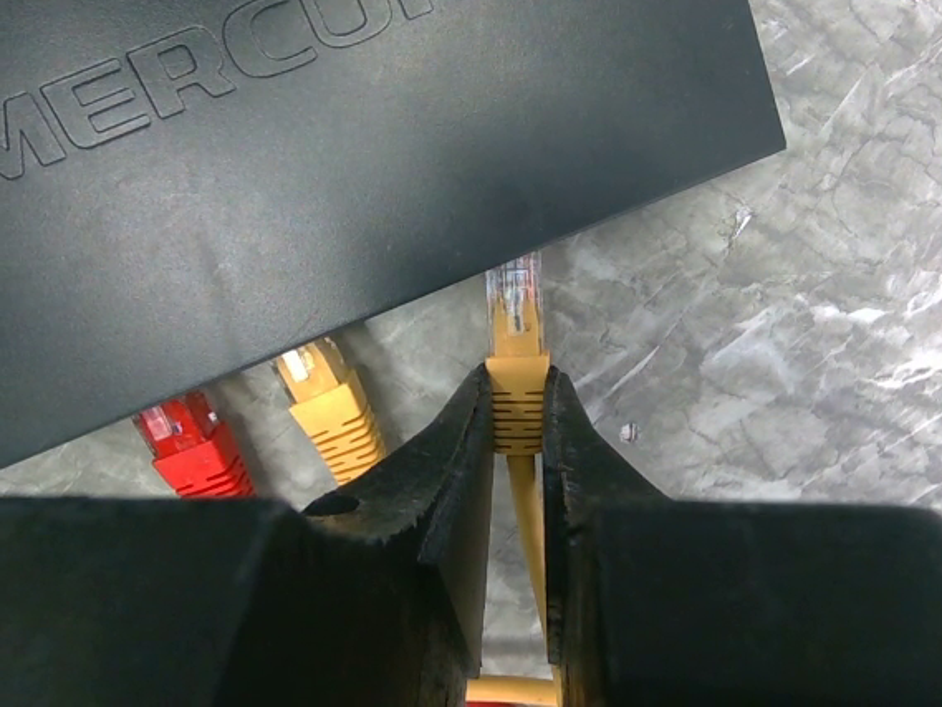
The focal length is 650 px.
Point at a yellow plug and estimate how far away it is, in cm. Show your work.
Position in the image: (333, 413)
Endpoints: (302, 424), (363, 394)
Span in pixels = sqrt((363 - 302)**2 + (424 - 394)**2) = 68 px
Actual span ~ 1.4 cm
Distance = focal length * actual span / span in pixels = 650 * 1.4 / 68 = 13.4 cm
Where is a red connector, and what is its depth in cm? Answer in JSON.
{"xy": [189, 441], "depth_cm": 13.2}
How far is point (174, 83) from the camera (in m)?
0.10
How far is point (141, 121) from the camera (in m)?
0.10
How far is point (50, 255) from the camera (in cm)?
10.9
